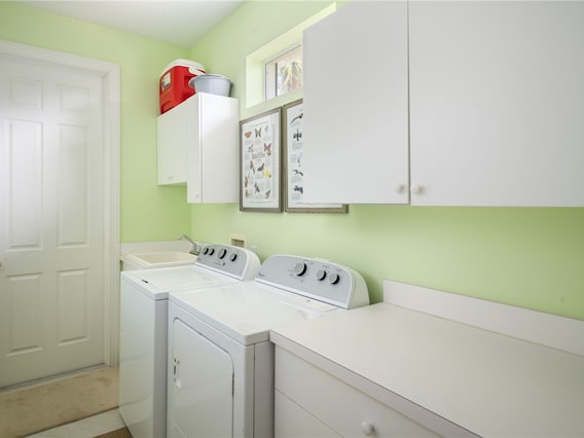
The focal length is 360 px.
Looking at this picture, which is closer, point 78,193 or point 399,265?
point 399,265

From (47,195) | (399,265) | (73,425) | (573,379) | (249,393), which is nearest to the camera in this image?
(573,379)

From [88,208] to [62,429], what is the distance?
1.50 metres

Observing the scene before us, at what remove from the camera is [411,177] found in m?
1.08

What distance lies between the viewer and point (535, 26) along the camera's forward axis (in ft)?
2.72

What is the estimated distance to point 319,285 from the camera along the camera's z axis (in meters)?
1.59

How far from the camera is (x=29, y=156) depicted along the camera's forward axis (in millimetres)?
2513

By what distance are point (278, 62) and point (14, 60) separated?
1826 mm

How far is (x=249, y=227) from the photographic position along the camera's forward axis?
241 centimetres

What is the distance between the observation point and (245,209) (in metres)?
2.38

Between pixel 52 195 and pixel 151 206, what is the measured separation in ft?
2.33

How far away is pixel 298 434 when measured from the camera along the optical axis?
1070 mm

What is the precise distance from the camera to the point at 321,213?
1.86 m

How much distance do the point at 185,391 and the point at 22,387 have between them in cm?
184

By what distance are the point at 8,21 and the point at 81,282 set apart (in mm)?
1884

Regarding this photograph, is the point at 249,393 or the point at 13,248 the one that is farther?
the point at 13,248

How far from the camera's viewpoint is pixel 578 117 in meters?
0.77

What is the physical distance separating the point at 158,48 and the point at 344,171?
2.51 meters

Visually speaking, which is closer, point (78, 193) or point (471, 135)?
point (471, 135)

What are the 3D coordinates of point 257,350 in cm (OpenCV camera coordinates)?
(-11, 42, 116)

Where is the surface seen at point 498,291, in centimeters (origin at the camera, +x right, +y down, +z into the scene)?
(68, 24, 122)

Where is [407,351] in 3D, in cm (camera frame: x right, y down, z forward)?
(33, 38, 104)

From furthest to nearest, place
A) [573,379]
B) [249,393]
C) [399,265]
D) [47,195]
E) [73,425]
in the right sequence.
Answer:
1. [47,195]
2. [73,425]
3. [399,265]
4. [249,393]
5. [573,379]
